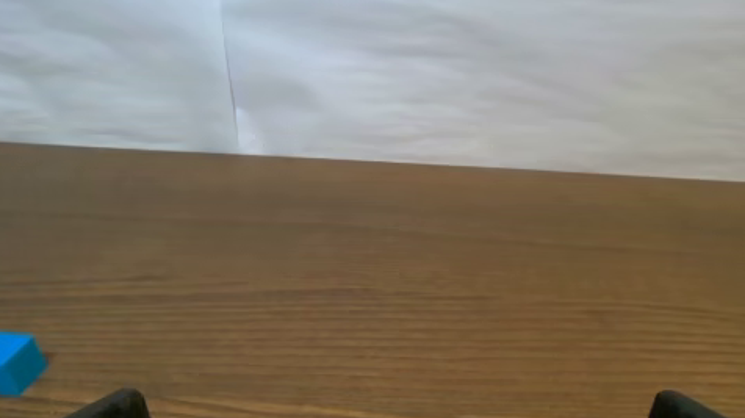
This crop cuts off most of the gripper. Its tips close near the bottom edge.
the blue cube horizontal side vs hand - left
the blue cube forward distance from tips along the tool axis - 16 cm
